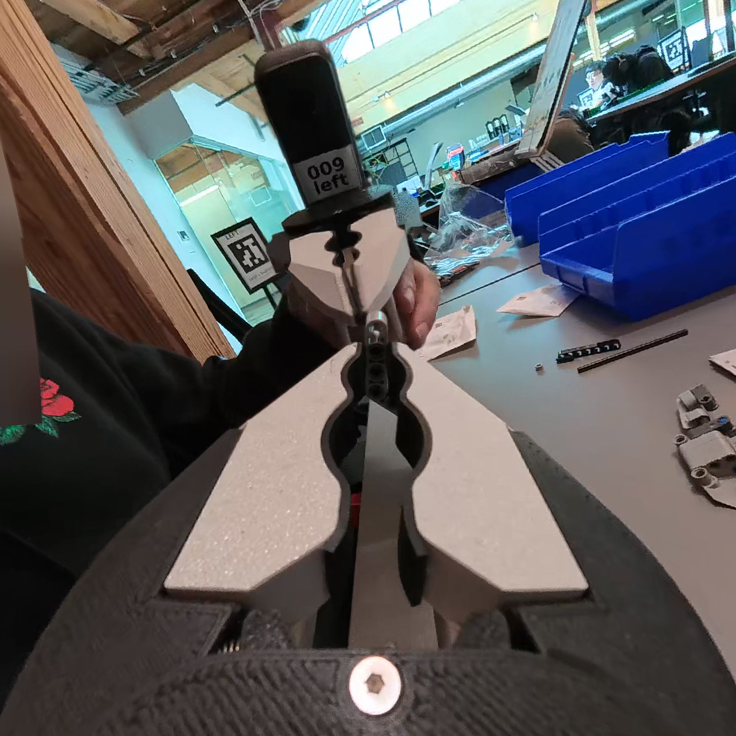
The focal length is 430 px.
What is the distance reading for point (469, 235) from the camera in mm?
988

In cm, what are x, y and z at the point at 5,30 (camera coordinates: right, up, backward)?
(-54.6, 50.5, -68.4)

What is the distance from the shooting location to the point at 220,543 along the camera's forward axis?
0.069m

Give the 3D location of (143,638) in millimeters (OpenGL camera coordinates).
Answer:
(-30, -36, -56)

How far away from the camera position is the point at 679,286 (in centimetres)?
41.2

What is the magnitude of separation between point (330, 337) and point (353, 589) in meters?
0.179

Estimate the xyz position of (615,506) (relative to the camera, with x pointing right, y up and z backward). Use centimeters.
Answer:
(14.7, -8.3, -24.8)

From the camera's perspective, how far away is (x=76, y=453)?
0.922 ft

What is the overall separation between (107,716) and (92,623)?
16mm

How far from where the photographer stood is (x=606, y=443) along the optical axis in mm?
297

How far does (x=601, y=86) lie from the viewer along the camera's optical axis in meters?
3.926

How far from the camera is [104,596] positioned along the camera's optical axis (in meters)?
0.062

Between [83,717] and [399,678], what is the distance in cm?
3.7

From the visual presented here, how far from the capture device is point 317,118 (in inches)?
10.18

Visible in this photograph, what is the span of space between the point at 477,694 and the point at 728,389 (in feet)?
1.125

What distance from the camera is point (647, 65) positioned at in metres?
3.396

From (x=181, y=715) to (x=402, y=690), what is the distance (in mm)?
24
